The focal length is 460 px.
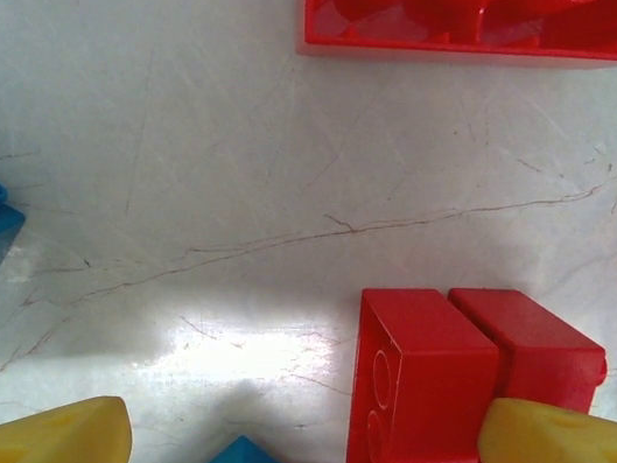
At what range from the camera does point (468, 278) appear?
0.377 ft

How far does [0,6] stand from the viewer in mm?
88

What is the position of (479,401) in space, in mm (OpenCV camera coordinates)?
(33, 33, 87)

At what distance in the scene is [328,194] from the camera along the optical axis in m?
0.105

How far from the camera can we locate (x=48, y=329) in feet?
0.345

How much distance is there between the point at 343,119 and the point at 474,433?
0.231ft

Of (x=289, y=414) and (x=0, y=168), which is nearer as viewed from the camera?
(x=0, y=168)

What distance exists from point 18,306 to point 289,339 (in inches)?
2.50

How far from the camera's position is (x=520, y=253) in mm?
115

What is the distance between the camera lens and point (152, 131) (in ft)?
0.318

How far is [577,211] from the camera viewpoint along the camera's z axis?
0.373 feet

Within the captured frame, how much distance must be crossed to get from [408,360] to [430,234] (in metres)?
0.037

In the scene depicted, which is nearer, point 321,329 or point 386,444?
point 386,444

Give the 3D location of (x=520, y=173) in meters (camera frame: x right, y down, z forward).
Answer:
(0.050, -0.014, 0.109)

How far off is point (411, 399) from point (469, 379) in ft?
0.038

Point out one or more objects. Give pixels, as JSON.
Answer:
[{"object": "upturned red brick", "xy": [486, 9]}]

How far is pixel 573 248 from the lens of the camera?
0.116 metres
